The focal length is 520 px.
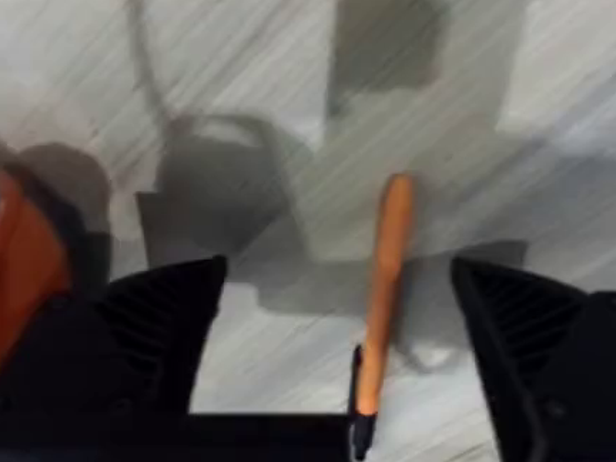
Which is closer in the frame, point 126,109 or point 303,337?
point 126,109

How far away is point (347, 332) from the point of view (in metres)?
0.225

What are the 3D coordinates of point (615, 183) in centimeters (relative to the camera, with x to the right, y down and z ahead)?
(10.9, -1.7, 18.0)

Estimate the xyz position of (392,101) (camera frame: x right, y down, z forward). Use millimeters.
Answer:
(29, -44, 176)

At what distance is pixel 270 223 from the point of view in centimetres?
20.4

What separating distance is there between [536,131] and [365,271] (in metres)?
0.082

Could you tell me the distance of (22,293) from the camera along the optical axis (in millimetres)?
182

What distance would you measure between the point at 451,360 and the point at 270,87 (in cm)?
13.8

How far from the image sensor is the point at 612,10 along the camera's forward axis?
15.6cm

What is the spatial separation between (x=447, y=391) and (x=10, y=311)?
0.580 feet

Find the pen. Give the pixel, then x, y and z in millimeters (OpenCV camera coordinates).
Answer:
(380, 297), at (29, 26, 206)

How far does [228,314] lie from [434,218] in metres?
0.097

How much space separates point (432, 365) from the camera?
0.748 ft

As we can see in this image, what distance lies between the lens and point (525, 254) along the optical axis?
19.8 cm

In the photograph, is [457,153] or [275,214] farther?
[275,214]

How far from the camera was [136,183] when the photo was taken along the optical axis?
7.99 inches

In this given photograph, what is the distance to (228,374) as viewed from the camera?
24.4cm
